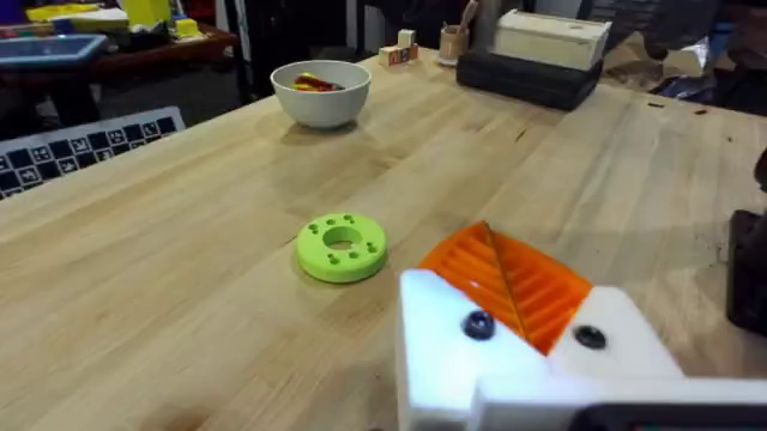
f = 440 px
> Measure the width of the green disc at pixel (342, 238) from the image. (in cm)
8.6
